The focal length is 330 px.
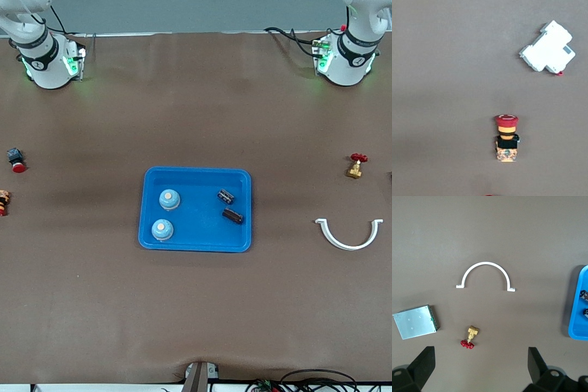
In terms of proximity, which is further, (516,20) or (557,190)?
(557,190)

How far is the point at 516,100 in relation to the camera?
1.928 ft

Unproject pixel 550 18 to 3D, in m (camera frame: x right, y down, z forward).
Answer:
(0.102, -0.136, 0.575)

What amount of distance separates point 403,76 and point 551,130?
0.913ft

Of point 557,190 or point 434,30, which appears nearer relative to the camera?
point 434,30

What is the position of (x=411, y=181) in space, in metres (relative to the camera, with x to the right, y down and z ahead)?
(-0.142, 0.152, 0.589)

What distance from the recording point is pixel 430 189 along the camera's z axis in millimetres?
594

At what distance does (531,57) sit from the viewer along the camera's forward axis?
548mm

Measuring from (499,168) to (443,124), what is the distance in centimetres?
12.7

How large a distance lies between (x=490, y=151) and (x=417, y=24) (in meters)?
0.26

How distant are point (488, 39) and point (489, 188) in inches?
10.52

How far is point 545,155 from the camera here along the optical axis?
23.83 inches

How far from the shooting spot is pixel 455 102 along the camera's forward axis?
1.896 feet

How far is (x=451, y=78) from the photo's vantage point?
0.57 metres

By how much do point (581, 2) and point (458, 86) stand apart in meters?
0.25

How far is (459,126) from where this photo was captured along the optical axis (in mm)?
584

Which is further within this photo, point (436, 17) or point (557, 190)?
point (557, 190)

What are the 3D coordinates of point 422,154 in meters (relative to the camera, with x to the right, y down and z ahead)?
(-0.121, 0.102, 0.584)

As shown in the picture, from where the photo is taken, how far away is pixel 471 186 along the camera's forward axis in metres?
0.60

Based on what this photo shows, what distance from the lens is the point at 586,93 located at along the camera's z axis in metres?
0.60

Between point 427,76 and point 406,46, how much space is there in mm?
63
